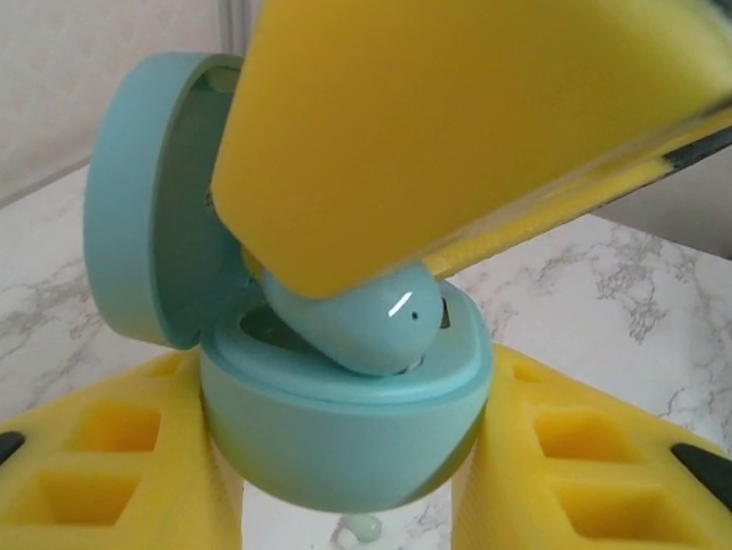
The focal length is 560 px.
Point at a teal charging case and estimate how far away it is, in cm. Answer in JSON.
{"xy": [330, 437], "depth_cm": 5.8}
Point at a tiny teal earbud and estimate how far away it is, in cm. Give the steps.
Pixel: (377, 329)
Edges: (290, 326), (441, 316)
Span in the image = √((441 - 290)² + (326 - 316)²) = 151 px
Actual span ≈ 1.6 cm
Depth = focal length · actual span / span in the image = 560 · 1.6 / 151 = 5.9 cm
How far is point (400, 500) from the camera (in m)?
0.063
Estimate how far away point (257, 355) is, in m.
0.064
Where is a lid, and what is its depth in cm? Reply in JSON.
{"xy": [167, 273], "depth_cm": 7.8}
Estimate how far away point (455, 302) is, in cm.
8.6
